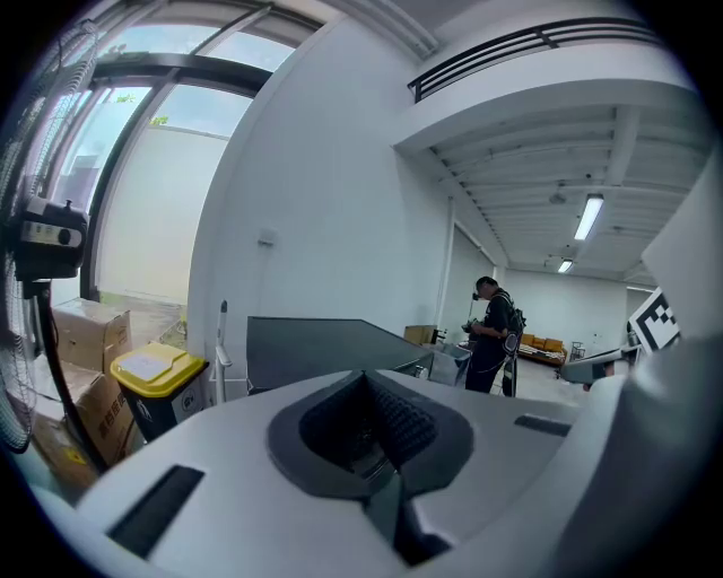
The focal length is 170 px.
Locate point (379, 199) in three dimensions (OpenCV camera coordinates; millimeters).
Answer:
(142, -717, 1254)

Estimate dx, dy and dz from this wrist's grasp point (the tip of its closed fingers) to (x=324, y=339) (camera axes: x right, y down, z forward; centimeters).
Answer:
(-13.5, 12.2, 46.4)

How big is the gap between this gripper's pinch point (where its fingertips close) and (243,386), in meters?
0.916

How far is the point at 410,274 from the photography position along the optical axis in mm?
1607

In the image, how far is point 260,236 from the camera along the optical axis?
820 mm

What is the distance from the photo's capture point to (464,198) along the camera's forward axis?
6.612ft

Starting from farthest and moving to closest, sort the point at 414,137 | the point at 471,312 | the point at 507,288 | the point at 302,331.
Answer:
the point at 507,288 → the point at 471,312 → the point at 414,137 → the point at 302,331

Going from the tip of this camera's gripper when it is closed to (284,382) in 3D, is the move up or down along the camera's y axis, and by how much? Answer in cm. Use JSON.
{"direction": "down", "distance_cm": 12.8}

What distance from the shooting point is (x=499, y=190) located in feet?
5.477

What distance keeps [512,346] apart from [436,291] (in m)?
1.025

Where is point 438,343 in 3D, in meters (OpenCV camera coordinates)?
(0.937, 0.660, 1.891)

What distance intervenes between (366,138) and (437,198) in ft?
3.608

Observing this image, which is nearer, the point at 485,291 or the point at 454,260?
the point at 485,291

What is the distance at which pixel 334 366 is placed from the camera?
393mm

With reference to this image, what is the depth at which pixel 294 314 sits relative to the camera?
988 mm

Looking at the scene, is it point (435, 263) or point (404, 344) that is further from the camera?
point (435, 263)

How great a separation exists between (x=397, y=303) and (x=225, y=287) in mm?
1310

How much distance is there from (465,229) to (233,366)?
3359 millimetres

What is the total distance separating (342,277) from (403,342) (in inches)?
25.85

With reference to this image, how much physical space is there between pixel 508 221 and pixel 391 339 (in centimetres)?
329.2

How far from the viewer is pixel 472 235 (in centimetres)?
270.4

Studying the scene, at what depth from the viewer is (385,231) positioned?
4.399 ft

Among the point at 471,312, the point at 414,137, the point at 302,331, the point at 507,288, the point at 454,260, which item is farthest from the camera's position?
the point at 507,288

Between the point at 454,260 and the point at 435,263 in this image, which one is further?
the point at 454,260

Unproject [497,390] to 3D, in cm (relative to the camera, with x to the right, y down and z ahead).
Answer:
(225.8, 167.4, 211.0)

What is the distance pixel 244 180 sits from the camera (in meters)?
0.710

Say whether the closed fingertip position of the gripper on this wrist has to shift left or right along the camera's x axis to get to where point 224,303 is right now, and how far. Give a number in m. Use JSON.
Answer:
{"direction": "left", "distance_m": 0.396}
